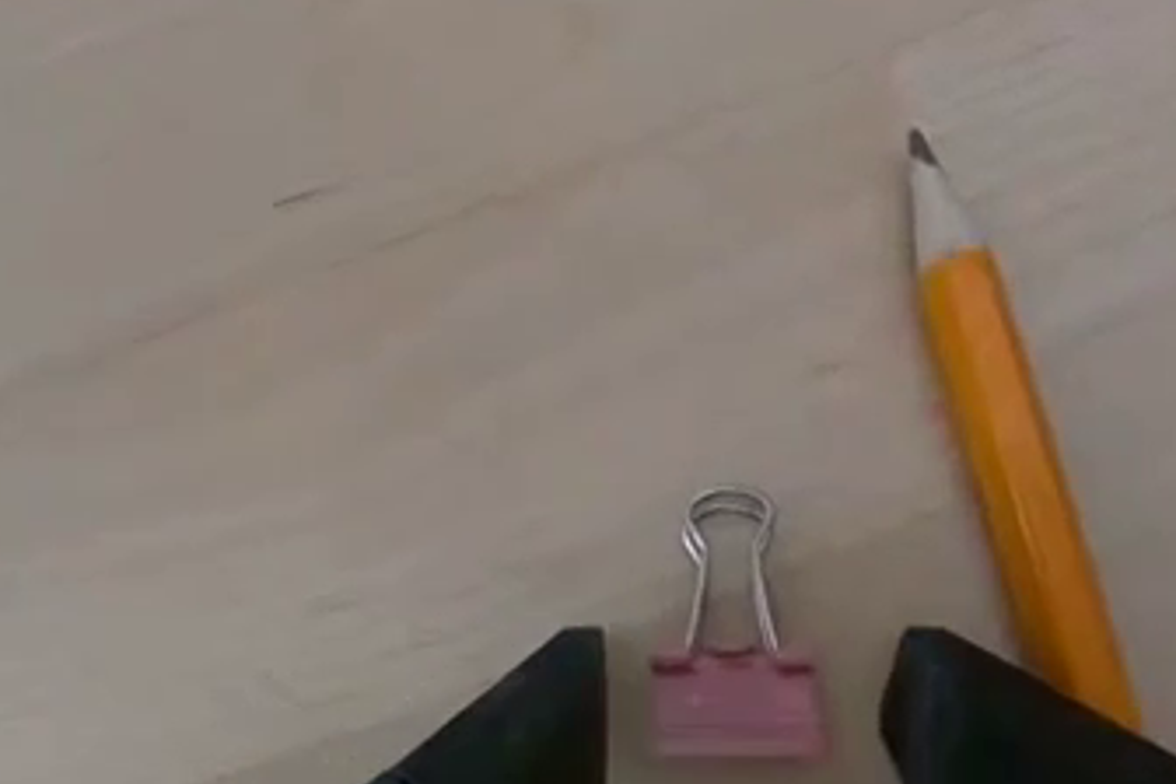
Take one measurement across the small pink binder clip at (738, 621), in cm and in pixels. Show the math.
Actual size ~ 2.6 cm
Edges: (738, 488), (738, 757)
Size in pixels = 757 - 488 = 269 px
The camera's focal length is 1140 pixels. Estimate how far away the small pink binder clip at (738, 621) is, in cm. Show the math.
Depth = focal length * actual size / size in pixels = 1140 * 2.6 / 269 = 11.0 cm
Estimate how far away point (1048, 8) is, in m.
0.114
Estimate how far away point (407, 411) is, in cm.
11.5
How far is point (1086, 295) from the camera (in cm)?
11.0
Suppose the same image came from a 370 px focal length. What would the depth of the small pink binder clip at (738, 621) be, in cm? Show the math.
Depth = focal length * actual size / size in pixels = 370 * 2.6 / 269 = 3.6 cm
